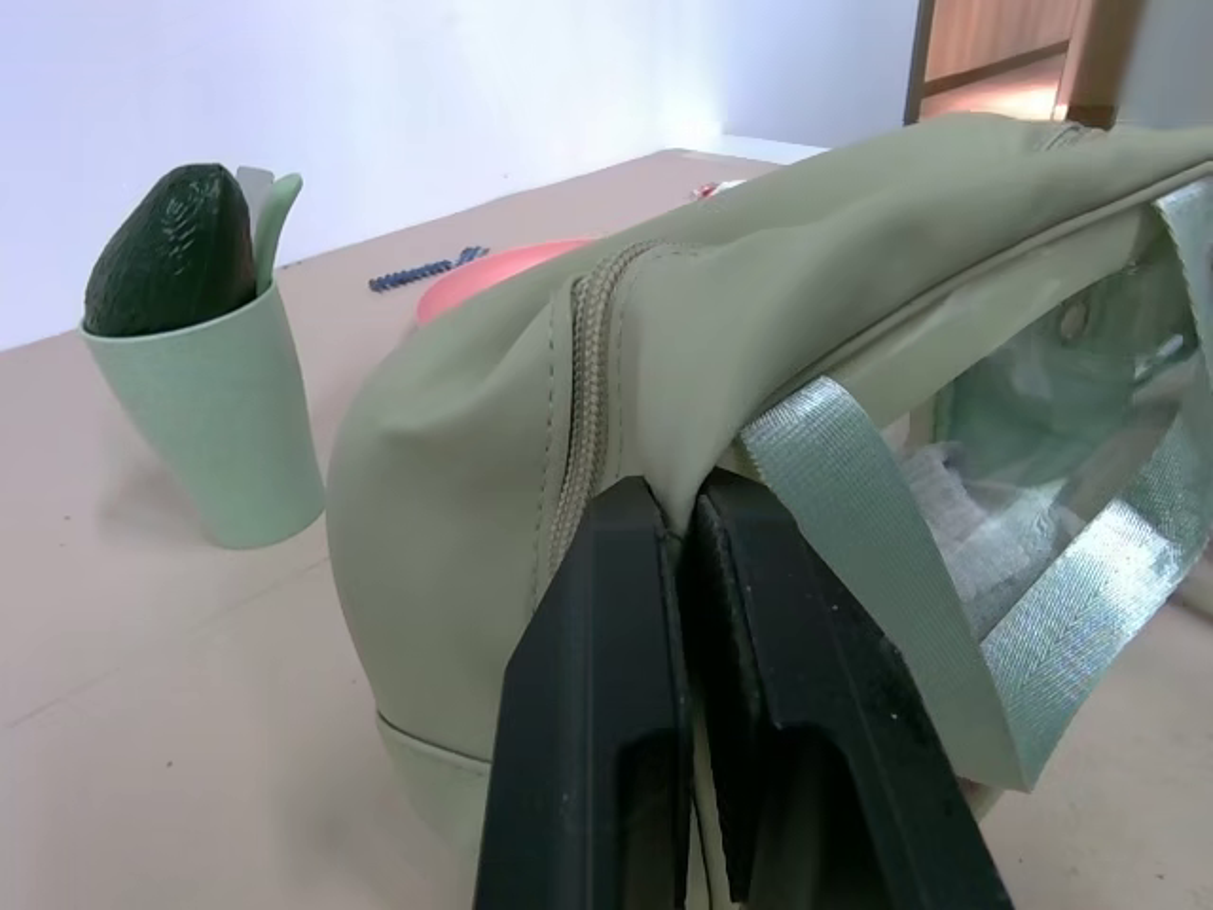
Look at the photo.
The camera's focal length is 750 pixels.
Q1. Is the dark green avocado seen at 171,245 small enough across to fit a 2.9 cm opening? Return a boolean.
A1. false

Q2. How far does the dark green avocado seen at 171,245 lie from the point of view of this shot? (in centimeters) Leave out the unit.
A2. 26.4

